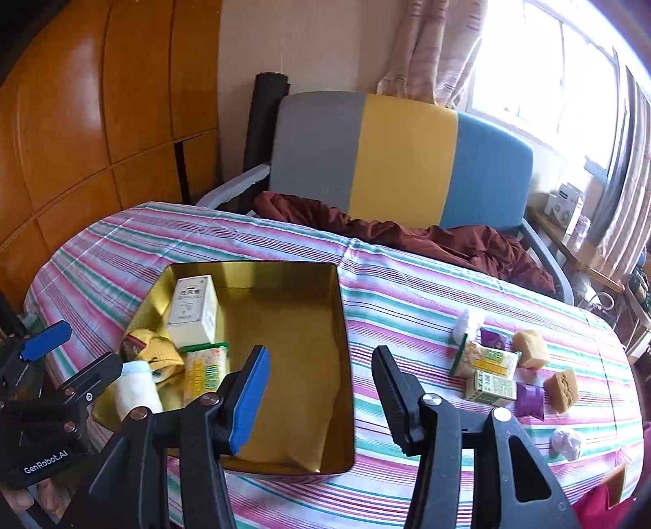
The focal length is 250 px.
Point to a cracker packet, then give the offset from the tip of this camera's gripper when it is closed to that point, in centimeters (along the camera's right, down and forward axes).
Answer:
[203, 370], offset (-13.3, 6.0, 12.0)

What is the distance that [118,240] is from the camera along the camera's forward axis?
518 millimetres

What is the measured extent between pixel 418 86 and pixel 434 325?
1010mm

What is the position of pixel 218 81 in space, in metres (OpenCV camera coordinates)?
(-0.595, -1.184, 1.015)

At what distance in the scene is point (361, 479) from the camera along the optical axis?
18.9 centimetres

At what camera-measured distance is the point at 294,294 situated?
386mm

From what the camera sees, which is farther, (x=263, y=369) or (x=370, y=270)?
(x=370, y=270)

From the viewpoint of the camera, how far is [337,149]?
900mm

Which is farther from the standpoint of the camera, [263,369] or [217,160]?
[217,160]

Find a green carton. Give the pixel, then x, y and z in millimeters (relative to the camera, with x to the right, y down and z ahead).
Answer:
[490, 385], at (215, 127, 243)

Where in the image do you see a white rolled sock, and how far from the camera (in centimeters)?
(136, 392), 18.9 centimeters

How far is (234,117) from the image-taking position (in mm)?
1156

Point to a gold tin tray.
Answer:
(339,326)

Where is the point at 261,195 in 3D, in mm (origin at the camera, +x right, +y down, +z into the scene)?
(-157, -237, 624)

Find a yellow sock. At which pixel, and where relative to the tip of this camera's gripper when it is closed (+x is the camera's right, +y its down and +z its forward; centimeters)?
(152, 346), offset (-20.4, 3.8, 11.8)

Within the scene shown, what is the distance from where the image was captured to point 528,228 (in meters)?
0.763

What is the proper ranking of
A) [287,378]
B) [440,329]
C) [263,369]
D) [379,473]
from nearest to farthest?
[263,369], [379,473], [287,378], [440,329]

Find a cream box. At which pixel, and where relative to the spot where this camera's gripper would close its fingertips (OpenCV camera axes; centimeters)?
(193, 309), offset (-16.0, -0.5, 15.6)

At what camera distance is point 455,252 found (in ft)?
1.843

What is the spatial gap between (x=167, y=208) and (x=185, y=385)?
24.87 inches

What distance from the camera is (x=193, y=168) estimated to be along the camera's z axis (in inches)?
43.63

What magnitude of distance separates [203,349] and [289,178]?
3.010 feet

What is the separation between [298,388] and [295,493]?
0.123 m
